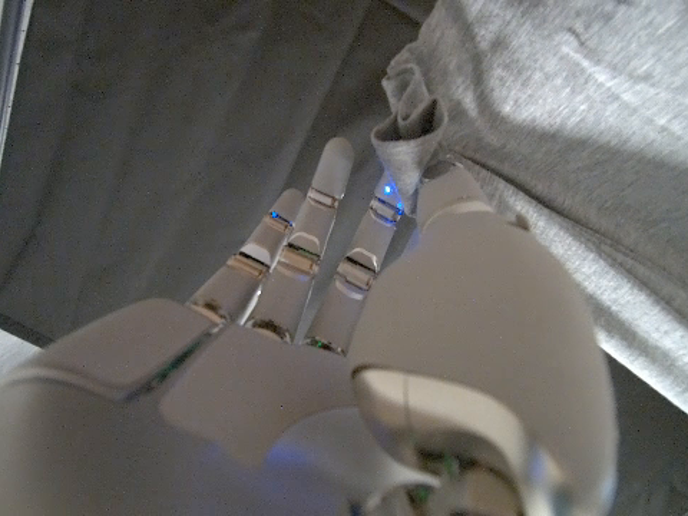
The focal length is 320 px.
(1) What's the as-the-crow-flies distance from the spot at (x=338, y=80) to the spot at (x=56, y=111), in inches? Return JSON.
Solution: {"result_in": 16}
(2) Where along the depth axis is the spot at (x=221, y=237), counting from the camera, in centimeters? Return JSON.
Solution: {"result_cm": 51}
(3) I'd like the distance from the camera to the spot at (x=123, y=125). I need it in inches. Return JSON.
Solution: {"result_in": 18}
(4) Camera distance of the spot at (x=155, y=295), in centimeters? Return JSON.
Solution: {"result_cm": 54}
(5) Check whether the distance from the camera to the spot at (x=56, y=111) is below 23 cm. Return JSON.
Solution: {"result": false}
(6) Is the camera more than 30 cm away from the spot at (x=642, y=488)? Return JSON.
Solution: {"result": true}
